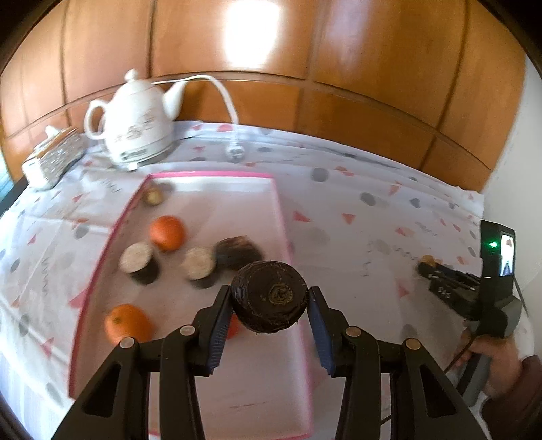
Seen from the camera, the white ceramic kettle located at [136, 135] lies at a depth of 0.283m.
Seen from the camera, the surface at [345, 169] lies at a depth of 0.402m.
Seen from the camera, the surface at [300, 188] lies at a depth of 0.325m.
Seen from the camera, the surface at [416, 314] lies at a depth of 0.193m.
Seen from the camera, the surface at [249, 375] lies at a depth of 0.136m.
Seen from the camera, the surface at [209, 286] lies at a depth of 0.184m.
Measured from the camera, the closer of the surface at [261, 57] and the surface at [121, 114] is the surface at [121, 114].
